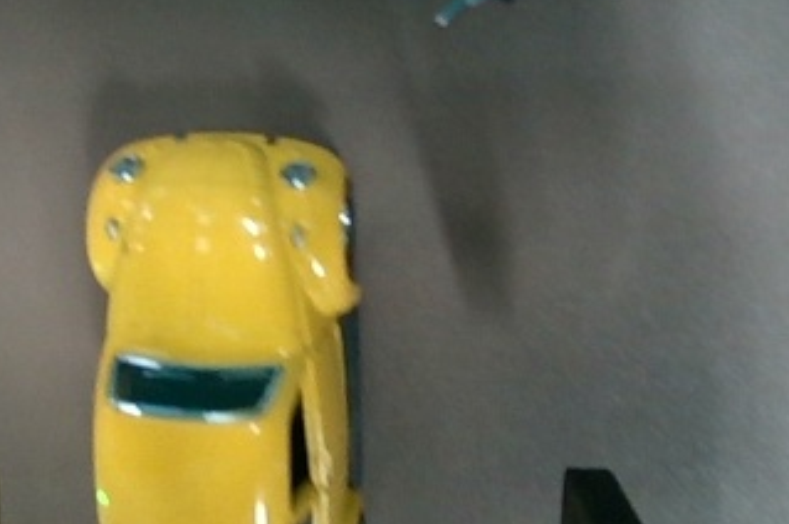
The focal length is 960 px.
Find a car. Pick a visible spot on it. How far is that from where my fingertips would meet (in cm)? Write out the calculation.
Where the fingertips would meet: pixel (281, 521), depth ~ 16.4 cm
Car: pixel (221, 386), depth ~ 16.5 cm
Forward = object depth - fingertip depth = 16.5 - 16.4 = 0.1 cm
Right of the fingertips ~ -1.0 cm
Down from the fingertips ~ -2.3 cm
Straight-line distance = sqrt(forward**2 + right**2 + down**2) = sqrt(0.1**2 + (-1.0)**2 + (-2.3)**2) = 2.5 cm
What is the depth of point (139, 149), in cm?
17.9
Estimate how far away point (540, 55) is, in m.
0.17
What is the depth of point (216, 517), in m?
0.16
